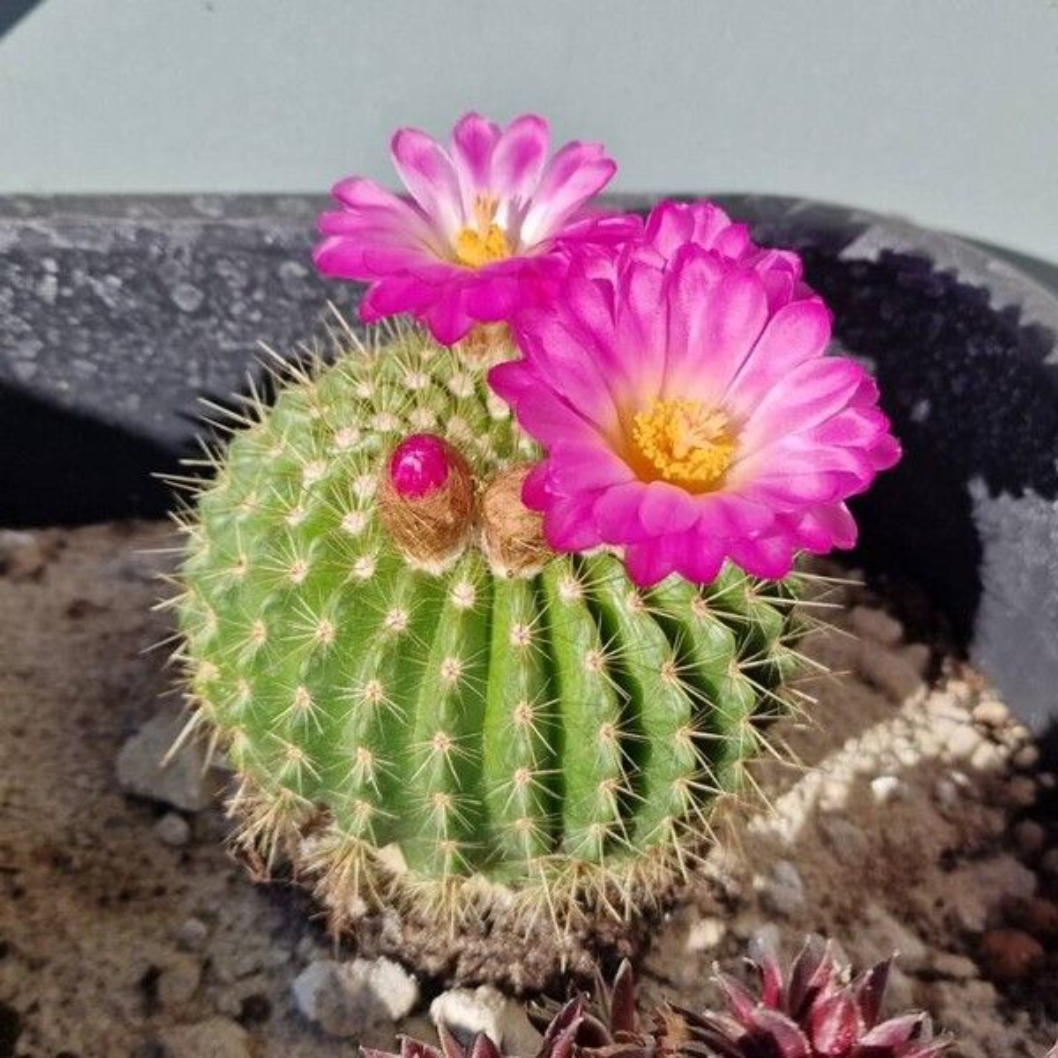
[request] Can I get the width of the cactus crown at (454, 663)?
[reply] 7.0 cm
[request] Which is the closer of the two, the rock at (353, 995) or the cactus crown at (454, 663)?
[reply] the cactus crown
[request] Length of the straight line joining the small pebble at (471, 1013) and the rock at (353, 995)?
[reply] 1.6 cm
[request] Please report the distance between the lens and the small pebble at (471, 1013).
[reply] 26.6 cm
